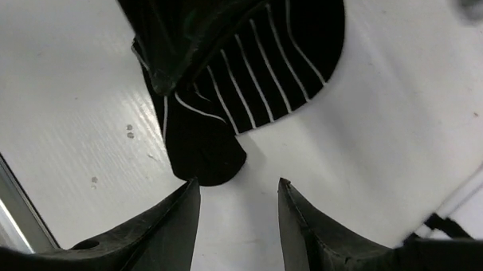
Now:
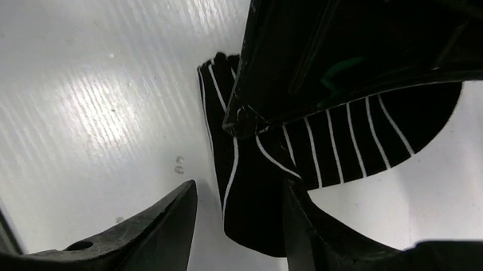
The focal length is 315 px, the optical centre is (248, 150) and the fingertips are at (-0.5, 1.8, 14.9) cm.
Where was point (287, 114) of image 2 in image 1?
[178, 68]
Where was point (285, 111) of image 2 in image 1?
[176, 68]
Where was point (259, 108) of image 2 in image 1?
[165, 68]
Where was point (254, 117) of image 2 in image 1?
[165, 77]
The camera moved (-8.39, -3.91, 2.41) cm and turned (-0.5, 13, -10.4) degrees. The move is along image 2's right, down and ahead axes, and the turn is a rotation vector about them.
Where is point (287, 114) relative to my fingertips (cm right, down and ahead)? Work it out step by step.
Match in image 1: (178, 68)
Lens distortion: small
Without the rotation = (178, 68) rotated by (0.5, -13, 10.4) degrees = (116, 40)
Disparity in x = 116 - 287 = -171 px
Pixels from centre = 116 - 248 = -132 px
Depth = (focal length * move right - pixels from centre * move ahead) / disparity = (315 * (-8.39) - (-132) * 2.41) / (-171) = (-2642.85 - (-318.12)) / (-171) = -2324.73 / (-171) = 13.6 cm
Right of the camera = (x - centre x) * depth / focal length = (287 - 248) * 13.6 / 315 = 1.7 cm
Down from the camera = (y - centre y) * depth / focal length = (114 - 150) * 13.6 / 315 = -1.6 cm
Offset = (right, down, depth) - fingertips = (1.7, -1.6, 13.6) - (-0.5, 1.8, 14.9) = (2.2, -3.4, -1.3) cm
Between the fingers? no
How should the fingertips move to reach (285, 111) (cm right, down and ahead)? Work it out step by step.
Match in image 1: (176, 68)
Lens distortion: small
Without the rotation = (176, 68) rotated by (0.5, -13, 10.4) degrees = (114, 39)
Disparity in x = 114 - 285 = -171 px
Pixels from centre = 114 - 248 = -134 px
Depth = (focal length * move right - pixels from centre * move ahead) / disparity = (315 * (-8.39) - (-134) * 2.41) / (-171) = (-2642.85 - (-322.94)) / (-171) = -2319.91 / (-171) = 13.6 cm
Right of the camera = (x - centre x) * depth / focal length = (285 - 248) * 13.6 / 315 = 1.6 cm
Down from the camera = (y - centre y) * depth / focal length = (111 - 150) * 13.6 / 315 = -1.7 cm
Offset = (right, down, depth) - fingertips = (1.6, -1.7, 13.6) - (-0.5, 1.8, 14.9) = (2.1, -3.5, -1.3) cm
Between the fingers? no
